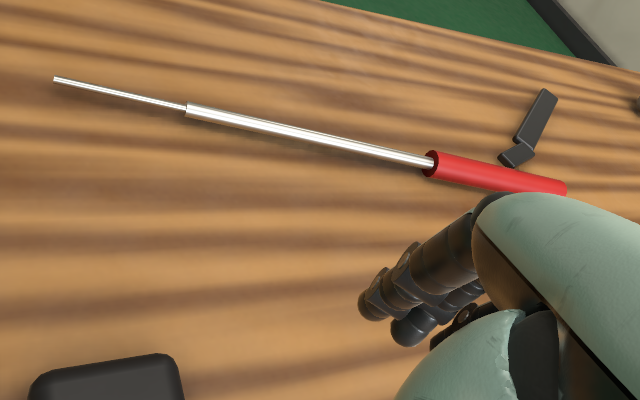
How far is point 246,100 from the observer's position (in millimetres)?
470

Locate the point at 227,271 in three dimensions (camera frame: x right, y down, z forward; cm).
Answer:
(-6.0, 4.6, 35.2)

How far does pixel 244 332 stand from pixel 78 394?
4.11 inches

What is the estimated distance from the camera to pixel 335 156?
47.6 cm

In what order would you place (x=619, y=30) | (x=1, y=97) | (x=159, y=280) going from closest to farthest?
(x=159, y=280), (x=1, y=97), (x=619, y=30)

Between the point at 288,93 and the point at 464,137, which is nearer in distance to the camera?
the point at 288,93

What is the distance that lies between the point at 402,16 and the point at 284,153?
7.975 ft

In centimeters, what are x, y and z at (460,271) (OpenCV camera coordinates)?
(3.9, 2.0, 15.1)

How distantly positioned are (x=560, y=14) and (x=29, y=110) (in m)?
3.829

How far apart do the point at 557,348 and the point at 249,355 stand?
0.263 meters

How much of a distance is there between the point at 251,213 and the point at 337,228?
7.0 cm

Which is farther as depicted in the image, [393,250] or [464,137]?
[464,137]

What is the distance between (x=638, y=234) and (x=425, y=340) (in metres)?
0.316

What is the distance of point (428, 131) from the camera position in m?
0.571

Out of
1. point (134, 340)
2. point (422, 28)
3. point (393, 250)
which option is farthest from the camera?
point (422, 28)

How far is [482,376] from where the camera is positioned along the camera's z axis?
8.4 cm

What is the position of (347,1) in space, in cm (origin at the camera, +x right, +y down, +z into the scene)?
(12.6, -91.3, 251.1)

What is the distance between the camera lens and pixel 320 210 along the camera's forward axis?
425mm

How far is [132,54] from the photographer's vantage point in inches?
17.39

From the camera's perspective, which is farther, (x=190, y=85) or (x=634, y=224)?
(x=190, y=85)

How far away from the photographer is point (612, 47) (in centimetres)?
336.2

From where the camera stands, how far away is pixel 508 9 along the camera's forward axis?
11.403ft

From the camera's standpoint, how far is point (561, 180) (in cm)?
63.4
